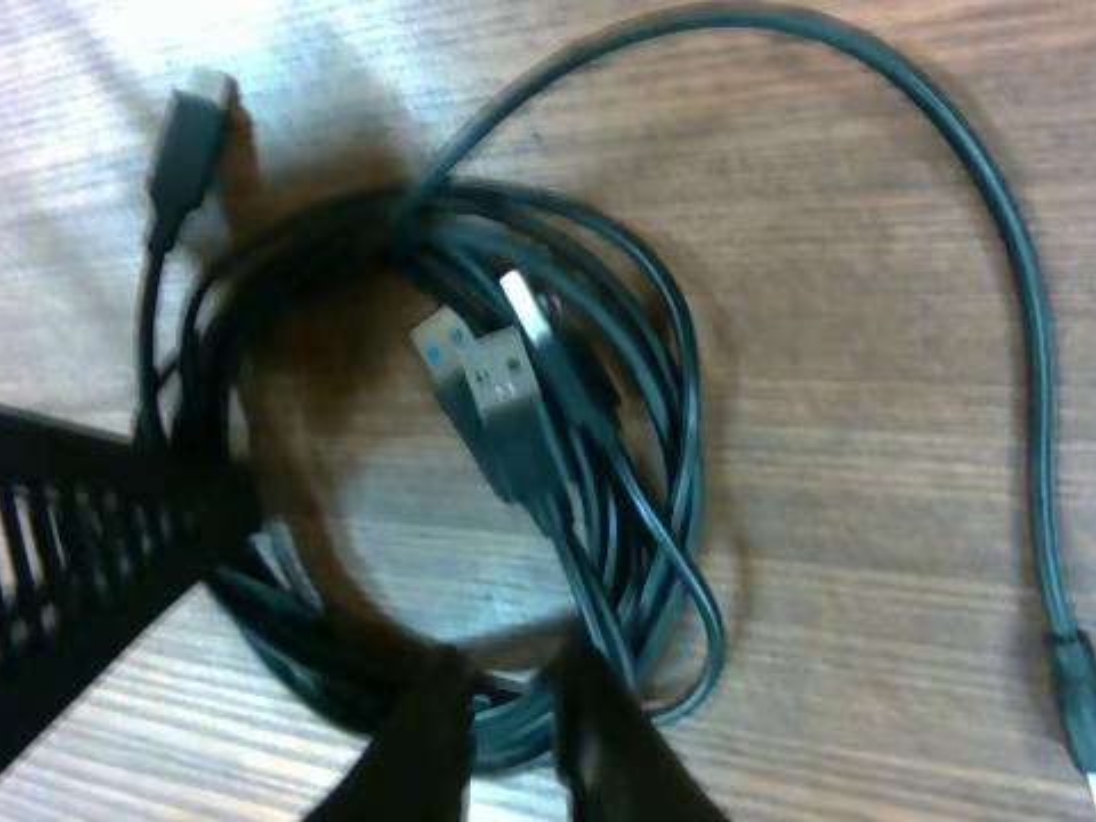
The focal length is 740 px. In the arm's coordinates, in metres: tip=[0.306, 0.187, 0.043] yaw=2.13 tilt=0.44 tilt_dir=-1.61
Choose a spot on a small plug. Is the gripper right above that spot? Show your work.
Small plug: at (1094, 734)
Going straight down, the gripper lands at: (618, 551)
Gap right in the picture ≈ 0.079 m
Gap up in the picture ≈ -0.021 m
Picture right, in the arm's axes = (cos(yaw), sin(yaw)) = (cos(2.13), sin(2.13)) = (-0.531, 0.848)
Picture up, in the arm's axes = (-sin(yaw), cos(yaw)) = (-0.848, -0.531)
Move = gap right * picture right + gap up * picture up = 0.079 * (-0.531, 0.848) + (-0.021) * (-0.848, -0.531) = (-0.024, 0.078) m
Goal = tip + move = (0.306, 0.187) + (-0.024, 0.078) = (0.282, 0.265) m
Distance to move = sqrt((-0.024)^2 + 0.078^2) = 0.082 m
Lined up (within 0.02 m)? 0.082 >= 0.02, so no
